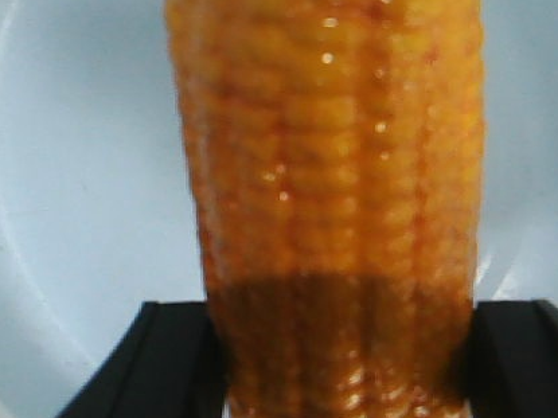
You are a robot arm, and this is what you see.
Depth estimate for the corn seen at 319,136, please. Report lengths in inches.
around 3.3 inches
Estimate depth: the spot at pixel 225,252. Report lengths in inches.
around 3.8 inches
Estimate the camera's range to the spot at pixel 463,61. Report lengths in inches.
around 3.4 inches
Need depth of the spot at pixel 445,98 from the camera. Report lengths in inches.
around 3.4 inches
